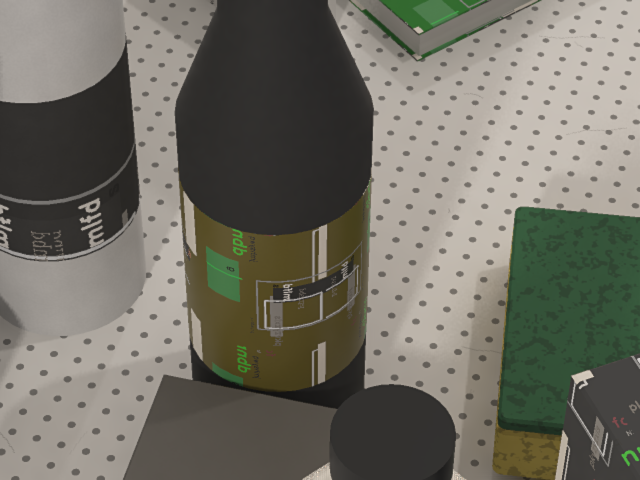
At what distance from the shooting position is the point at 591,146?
0.786m

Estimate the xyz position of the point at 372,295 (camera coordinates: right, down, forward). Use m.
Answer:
(0.019, 0.020, 0.732)

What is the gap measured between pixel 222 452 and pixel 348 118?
0.119 meters

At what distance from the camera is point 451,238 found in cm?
75.2

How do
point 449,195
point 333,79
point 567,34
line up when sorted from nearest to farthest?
point 333,79
point 449,195
point 567,34

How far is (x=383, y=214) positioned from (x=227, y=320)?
145 millimetres

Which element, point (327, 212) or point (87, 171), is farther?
point (87, 171)

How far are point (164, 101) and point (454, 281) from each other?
5.84 inches

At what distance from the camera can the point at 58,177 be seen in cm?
66.0

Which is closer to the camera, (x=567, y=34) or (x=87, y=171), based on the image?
(x=87, y=171)

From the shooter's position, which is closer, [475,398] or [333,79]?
[333,79]

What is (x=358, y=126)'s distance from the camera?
586 millimetres

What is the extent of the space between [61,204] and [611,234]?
196mm

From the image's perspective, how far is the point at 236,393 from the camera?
643mm

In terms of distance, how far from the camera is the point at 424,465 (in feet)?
1.530

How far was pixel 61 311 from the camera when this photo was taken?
708 millimetres

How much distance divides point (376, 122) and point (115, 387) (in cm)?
16.5

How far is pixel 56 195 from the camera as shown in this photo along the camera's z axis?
2.184 feet

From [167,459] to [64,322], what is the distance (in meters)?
0.105

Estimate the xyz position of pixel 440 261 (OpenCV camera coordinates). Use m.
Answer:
(0.045, 0.008, 0.744)

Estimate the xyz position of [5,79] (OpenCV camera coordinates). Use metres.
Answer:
(-0.099, -0.051, 0.627)

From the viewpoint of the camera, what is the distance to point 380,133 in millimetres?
790

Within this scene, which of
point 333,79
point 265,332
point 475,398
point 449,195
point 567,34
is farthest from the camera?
point 567,34
